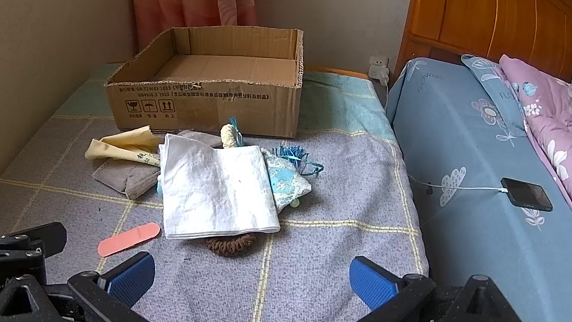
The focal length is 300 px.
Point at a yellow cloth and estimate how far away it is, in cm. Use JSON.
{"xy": [137, 144], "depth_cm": 34.3}
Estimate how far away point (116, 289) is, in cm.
9.4
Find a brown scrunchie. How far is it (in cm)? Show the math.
Location: (226, 245)
Edges: (208, 248), (253, 243)
Apparent span = sqrt((253 - 208)^2 + (248 - 243)^2) = 45 px
Actual span: about 4.0 cm
Distance = focal length * actual span / apparent span = 300 * 4.0 / 45 = 26.7 cm
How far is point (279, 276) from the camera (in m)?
0.25
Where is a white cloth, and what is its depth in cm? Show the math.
Location: (217, 192)
Edges: (162, 187), (269, 180)
Apparent span = sqrt((269 - 162)^2 + (187 - 180)^2) = 107 px
Actual span: about 10.4 cm
Distance = focal length * actual span / apparent span = 300 * 10.4 / 107 = 29.2 cm
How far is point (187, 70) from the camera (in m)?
0.49
